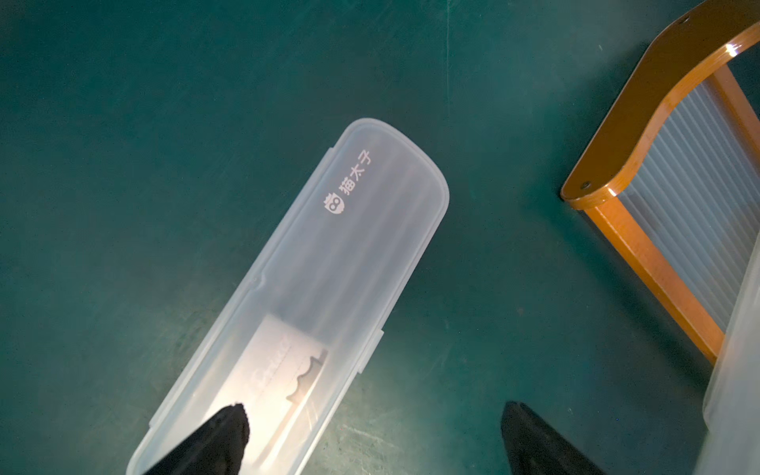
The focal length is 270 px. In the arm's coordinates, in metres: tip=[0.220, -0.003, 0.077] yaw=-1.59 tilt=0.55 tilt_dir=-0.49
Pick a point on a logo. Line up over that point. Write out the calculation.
Logo: at (333, 202)
Spot straight below the gripper: (350, 350)
Gap right in the picture ≈ -0.009 m
Gap up in the picture ≈ 0.076 m
Picture right, in the arm's axes = (cos(yaw), sin(yaw)) = (cos(-1.59), sin(-1.59)) = (-0.019, -1.000)
Picture up, in the arm's axes = (-sin(yaw), cos(yaw)) = (1.000, -0.019)
Move = gap right × picture right + gap up × picture up = -0.009 × (-0.019, -1.000) + 0.076 × (1.000, -0.019) = (0.076, 0.008) m
Goal = tip + move = (0.220, -0.003) + (0.076, 0.008) = (0.296, 0.005) m
Length of the move = √(0.076² + 0.008²) = 0.076 m
Already lined up (within 0.02 m)? 0.076 ≥ 0.02, so no
